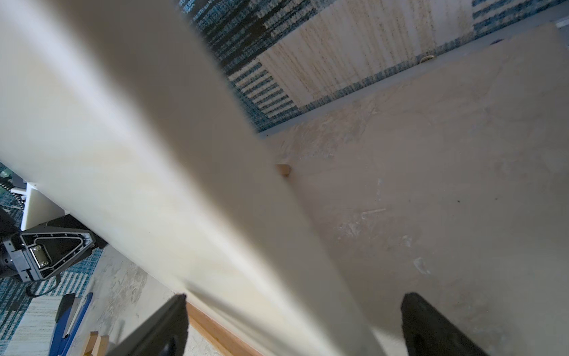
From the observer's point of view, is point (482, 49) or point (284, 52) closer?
point (482, 49)

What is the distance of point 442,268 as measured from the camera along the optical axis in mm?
185

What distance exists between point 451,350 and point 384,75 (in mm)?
337

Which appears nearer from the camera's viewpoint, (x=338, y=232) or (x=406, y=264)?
(x=406, y=264)

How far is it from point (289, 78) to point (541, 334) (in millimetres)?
369

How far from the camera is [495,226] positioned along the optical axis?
0.17 metres

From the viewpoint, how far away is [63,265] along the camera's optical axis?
0.32 meters

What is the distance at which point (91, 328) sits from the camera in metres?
0.60

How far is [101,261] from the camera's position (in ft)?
2.53

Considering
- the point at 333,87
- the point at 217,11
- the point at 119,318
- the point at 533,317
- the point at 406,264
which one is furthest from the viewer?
the point at 119,318

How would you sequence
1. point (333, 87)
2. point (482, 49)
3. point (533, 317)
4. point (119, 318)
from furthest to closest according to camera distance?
point (119, 318) → point (333, 87) → point (482, 49) → point (533, 317)

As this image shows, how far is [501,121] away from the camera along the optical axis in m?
0.20

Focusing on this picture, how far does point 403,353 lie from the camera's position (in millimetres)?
180

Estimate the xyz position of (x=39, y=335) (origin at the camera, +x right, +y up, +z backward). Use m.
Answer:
(-0.746, -0.447, -0.724)

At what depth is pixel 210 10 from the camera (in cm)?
30.4

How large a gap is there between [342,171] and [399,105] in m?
0.10

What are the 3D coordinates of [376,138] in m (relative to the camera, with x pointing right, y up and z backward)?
(0.115, 0.046, -0.278)

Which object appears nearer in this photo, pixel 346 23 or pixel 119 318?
pixel 346 23

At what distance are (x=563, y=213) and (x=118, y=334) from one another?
711 millimetres

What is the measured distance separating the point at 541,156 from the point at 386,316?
175 millimetres

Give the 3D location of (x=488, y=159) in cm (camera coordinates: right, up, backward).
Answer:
(18.2, 1.5, -19.4)

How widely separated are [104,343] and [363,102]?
639mm

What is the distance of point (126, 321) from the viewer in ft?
1.64
